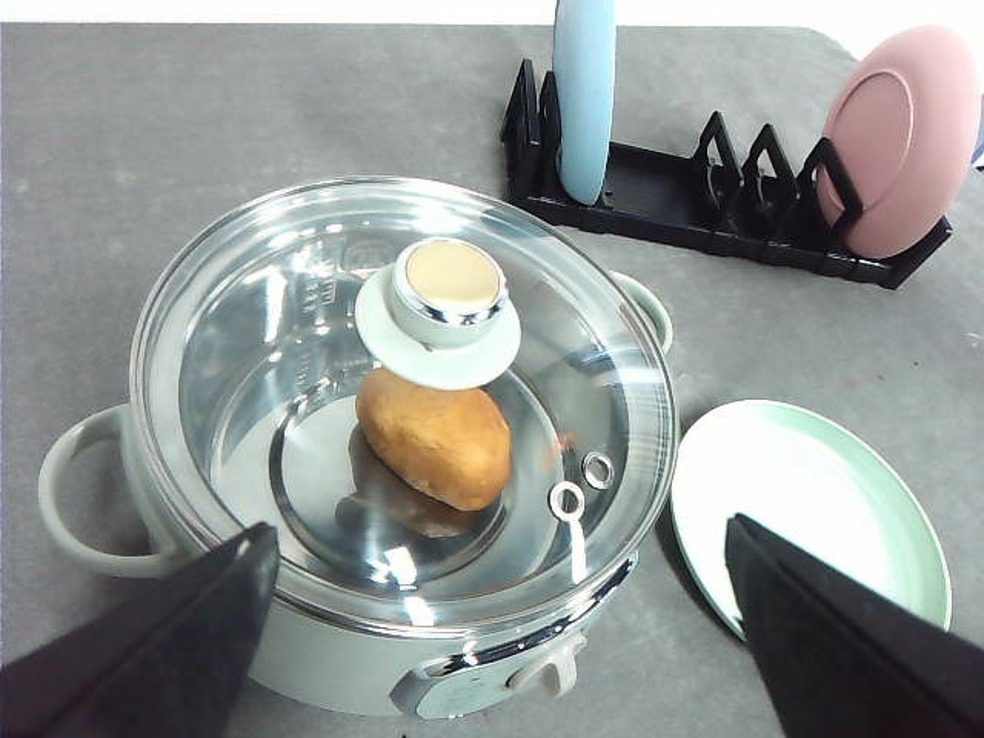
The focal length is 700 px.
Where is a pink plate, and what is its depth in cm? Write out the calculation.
Position in the image: (900, 139)
Endpoints: (889, 37), (922, 239)
Size in the image = sqrt((922 - 889)^2 + (239 - 37)^2) = 205 px
Real size ≈ 17.8 cm
Depth = focal length * real size / size in the image = 700 * 17.8 / 205 = 60.8 cm
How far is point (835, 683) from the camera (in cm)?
9.2
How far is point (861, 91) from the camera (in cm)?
64.3
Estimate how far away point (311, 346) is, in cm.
39.6
